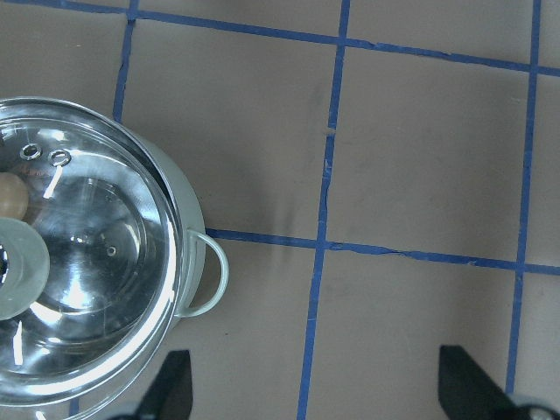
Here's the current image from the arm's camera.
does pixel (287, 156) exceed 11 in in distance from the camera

Yes

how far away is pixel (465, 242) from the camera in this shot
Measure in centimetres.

About 47.2 cm.

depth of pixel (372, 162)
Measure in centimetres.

47.2 cm from the camera.

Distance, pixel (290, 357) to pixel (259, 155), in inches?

Straight line: 9.0 in.

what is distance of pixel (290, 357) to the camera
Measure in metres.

Its depth is about 0.454 m.

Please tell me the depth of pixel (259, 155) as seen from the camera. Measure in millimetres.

The camera is 465 mm from pixel (259, 155).

